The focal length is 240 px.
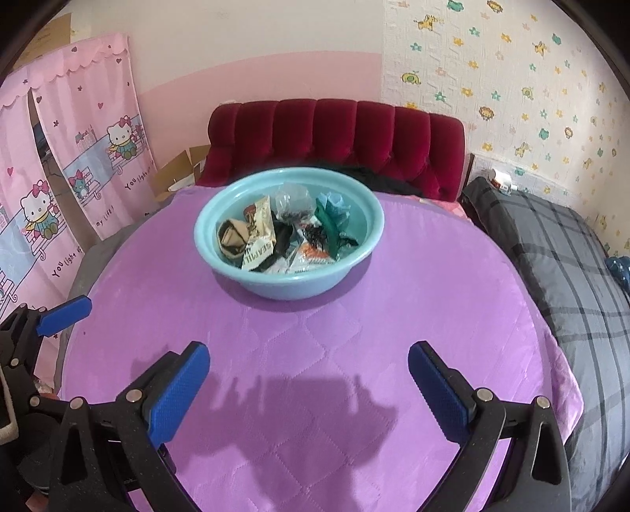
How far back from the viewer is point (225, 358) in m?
0.280

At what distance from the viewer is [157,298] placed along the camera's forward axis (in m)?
0.335

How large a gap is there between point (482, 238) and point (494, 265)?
0.251 ft

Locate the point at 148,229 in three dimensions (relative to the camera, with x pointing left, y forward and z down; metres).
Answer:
(0.372, 0.448, -0.103)

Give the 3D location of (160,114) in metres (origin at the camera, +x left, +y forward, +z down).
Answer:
(0.935, 1.015, -0.984)

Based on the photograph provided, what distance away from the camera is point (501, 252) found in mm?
380

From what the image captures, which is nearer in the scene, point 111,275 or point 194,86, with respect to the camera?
point 111,275

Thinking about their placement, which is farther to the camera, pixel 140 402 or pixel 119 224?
pixel 119 224

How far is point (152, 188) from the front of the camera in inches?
49.81

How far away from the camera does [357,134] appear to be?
98.4 centimetres

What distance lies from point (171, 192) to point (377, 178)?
0.995 metres

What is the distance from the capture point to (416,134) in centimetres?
92.9

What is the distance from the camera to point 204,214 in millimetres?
334

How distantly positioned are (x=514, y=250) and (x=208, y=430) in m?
1.139

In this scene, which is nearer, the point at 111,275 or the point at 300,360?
the point at 300,360

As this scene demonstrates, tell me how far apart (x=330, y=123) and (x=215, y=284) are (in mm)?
954

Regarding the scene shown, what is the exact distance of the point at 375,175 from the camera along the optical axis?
917 mm

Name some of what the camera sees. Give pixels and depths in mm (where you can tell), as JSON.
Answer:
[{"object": "round purple table", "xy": [315, 355], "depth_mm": 292}, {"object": "light blue face mask", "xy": [335, 205], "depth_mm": 350}, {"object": "clear plastic bag", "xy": [291, 201]}, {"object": "light blue basin", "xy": [368, 240], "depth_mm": 288}, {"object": "grey plaid cover", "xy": [559, 252]}, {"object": "brown-and-cream snack packet", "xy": [258, 236], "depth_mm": 359}]
